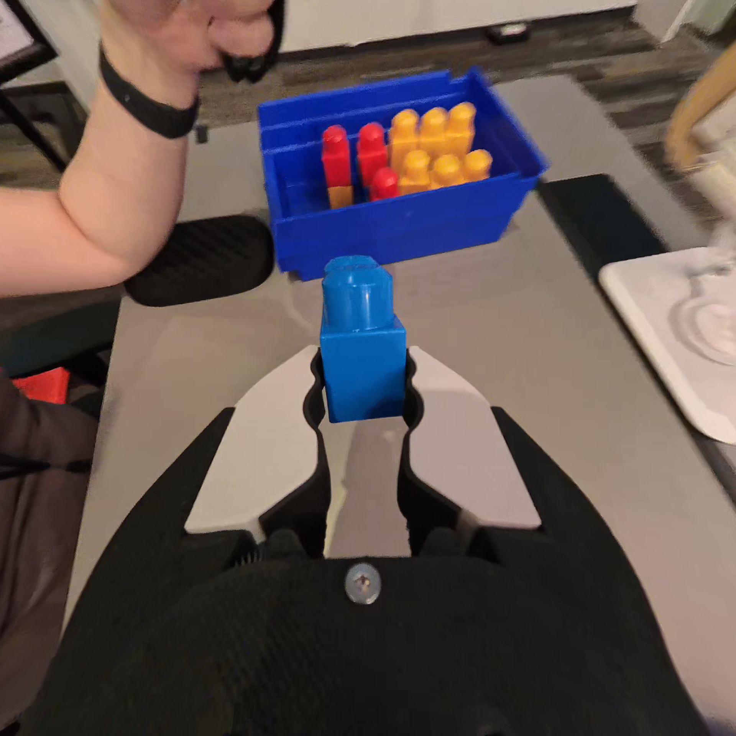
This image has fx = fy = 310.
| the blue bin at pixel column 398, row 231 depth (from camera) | 346mm |
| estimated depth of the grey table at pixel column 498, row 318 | 360mm |
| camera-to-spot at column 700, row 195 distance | 1447mm |
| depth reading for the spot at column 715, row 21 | 2087mm |
